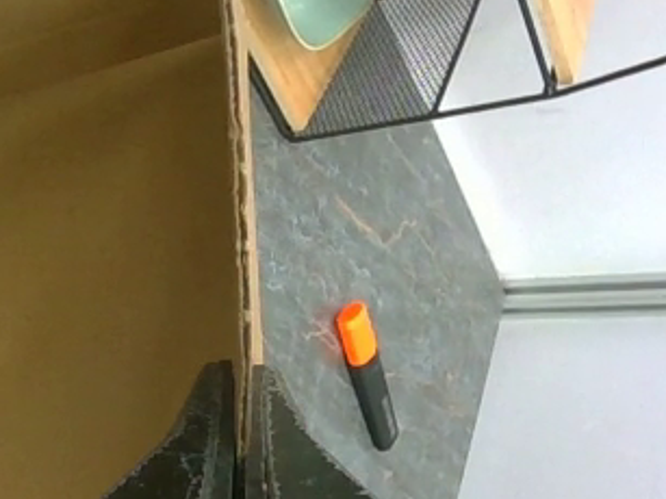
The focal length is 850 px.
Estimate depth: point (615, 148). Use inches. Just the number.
28.2
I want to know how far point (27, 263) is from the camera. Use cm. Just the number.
18.5
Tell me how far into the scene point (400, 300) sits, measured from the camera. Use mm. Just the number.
630
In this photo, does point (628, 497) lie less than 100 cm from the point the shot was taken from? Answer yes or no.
Yes.
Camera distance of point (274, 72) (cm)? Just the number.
47.8
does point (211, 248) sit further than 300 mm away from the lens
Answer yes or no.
No.
